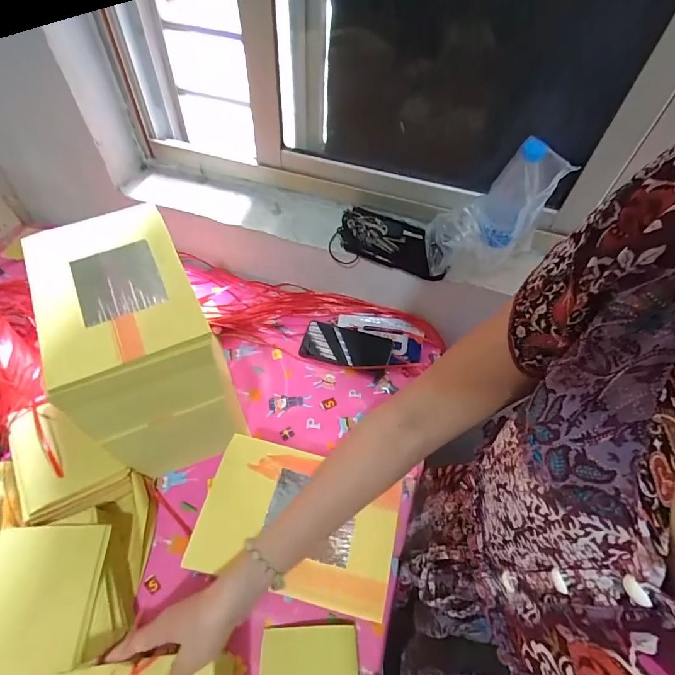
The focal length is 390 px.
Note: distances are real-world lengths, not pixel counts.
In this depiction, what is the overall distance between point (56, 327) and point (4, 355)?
292mm

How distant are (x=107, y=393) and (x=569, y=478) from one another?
0.42 meters

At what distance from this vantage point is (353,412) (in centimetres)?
68.6

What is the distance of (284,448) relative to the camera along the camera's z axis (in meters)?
0.54

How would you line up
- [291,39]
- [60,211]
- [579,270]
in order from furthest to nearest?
[291,39]
[60,211]
[579,270]

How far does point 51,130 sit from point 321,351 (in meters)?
1.63

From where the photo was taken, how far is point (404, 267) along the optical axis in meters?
0.71

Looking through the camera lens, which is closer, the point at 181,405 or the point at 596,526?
the point at 596,526

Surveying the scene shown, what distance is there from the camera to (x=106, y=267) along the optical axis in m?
0.48

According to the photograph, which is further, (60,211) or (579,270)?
(60,211)

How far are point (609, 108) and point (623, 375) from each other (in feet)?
1.70

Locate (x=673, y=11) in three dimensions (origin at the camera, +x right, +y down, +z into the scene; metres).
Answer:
(0.373, -0.362, 0.438)

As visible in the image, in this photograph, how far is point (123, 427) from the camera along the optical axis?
477mm

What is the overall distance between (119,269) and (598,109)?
2.148 feet

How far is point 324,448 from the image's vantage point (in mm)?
653

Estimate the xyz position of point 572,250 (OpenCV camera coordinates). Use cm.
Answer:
(14.7, -5.4, 24.7)

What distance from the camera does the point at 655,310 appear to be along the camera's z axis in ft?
0.63

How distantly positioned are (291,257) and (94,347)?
0.45 m

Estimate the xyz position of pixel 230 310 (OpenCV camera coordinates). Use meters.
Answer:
(-0.211, -0.054, 0.777)

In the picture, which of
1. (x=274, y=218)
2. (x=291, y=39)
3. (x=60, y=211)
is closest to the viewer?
(x=274, y=218)

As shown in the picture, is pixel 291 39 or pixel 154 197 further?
pixel 291 39

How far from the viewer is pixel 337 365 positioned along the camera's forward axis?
0.74m

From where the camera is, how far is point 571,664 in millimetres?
201
